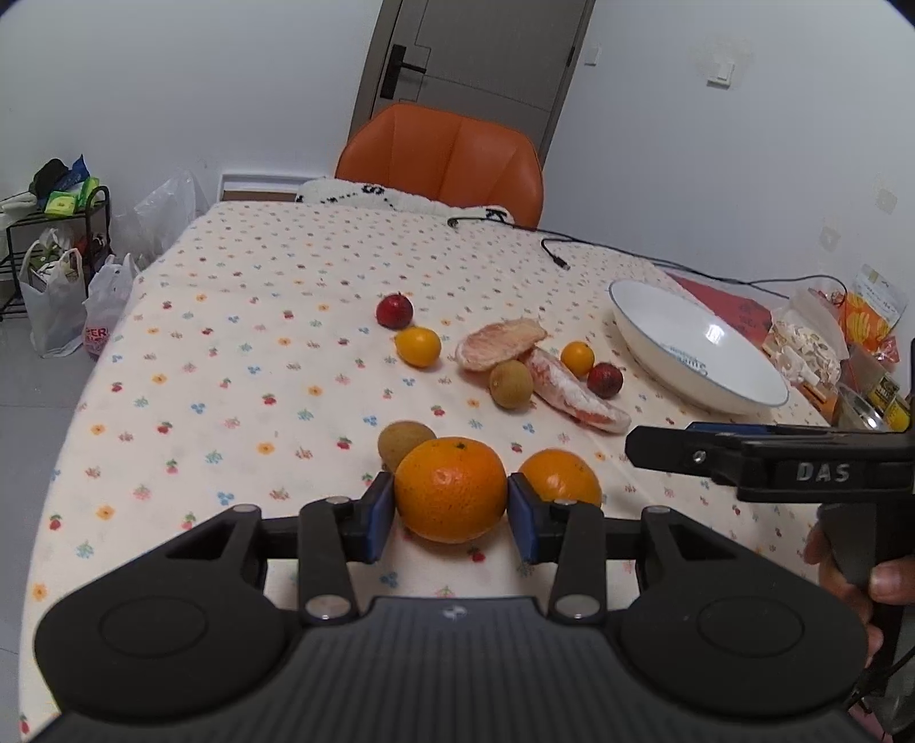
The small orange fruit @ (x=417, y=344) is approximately 27 mm in width.
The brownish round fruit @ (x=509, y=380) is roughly 26 mm across.
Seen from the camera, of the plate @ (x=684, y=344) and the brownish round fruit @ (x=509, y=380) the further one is the plate.
